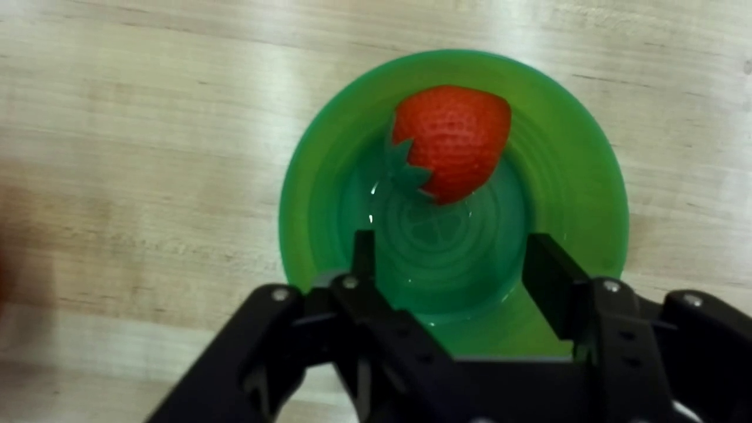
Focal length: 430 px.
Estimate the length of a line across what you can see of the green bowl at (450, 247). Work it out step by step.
Real size ≈ 12.3 cm
Edges: (306, 131), (622, 266)
Size in the image = √((622 − 306)² + (266 − 131)²) = 344 px
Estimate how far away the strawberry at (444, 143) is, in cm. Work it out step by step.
Real size ≈ 4.0 cm
Edges: (428, 197), (463, 87)
Size in the image = √((463 − 428)² + (197 − 87)²) = 115 px
Depth = focal length × real size / size in the image = 430 × 4.0 / 115 = 15.0 cm
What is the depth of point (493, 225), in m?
0.19
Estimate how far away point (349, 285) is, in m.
0.12
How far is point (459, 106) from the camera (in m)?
0.15
